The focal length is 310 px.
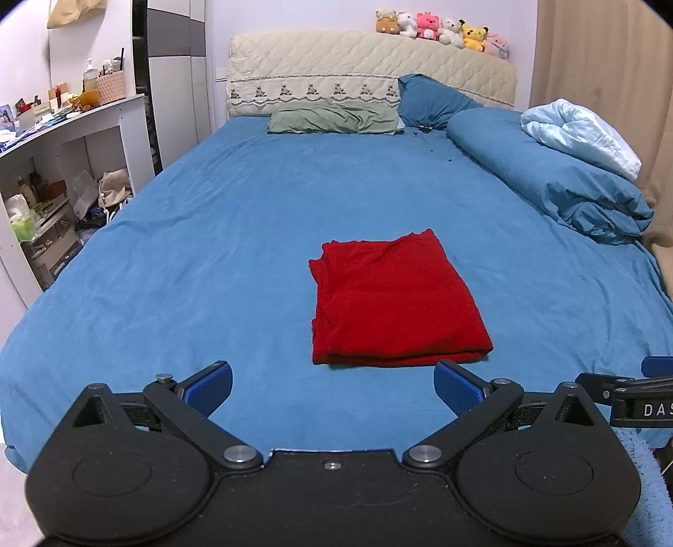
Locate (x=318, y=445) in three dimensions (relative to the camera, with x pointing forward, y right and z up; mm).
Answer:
(272, -17, -150)

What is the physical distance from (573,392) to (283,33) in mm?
2028

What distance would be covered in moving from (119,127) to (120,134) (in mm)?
72

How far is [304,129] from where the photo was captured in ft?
4.26

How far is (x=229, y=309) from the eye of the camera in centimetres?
41.6

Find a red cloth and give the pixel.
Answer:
(393, 301)

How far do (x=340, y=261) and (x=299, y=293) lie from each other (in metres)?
0.09

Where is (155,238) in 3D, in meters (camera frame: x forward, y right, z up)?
(0.559, -0.371, 0.102)

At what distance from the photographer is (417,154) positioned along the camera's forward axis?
1089 millimetres

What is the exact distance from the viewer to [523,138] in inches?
32.64

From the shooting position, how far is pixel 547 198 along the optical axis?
691 millimetres

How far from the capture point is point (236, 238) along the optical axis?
563 millimetres

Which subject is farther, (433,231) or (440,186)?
(440,186)

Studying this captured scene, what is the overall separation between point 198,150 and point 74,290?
0.81 m

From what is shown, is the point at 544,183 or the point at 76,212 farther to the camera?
the point at 76,212

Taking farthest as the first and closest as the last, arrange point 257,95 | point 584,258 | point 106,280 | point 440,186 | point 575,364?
point 257,95 > point 440,186 > point 584,258 > point 106,280 > point 575,364

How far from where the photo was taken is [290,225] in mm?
607

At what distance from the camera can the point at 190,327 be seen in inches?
15.14
